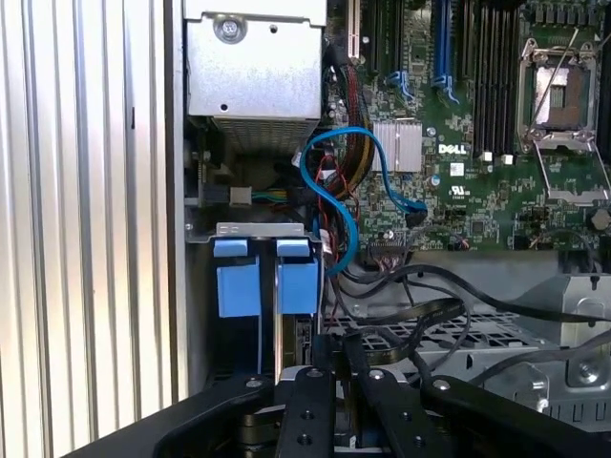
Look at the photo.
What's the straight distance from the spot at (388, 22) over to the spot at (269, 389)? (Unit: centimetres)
32.5 centimetres.
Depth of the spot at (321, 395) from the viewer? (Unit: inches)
3.9 inches.
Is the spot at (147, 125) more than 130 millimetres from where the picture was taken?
Yes.
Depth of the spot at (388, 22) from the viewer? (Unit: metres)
0.324 metres.
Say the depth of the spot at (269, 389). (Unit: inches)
4.1 inches.
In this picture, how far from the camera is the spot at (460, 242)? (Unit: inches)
13.4 inches.
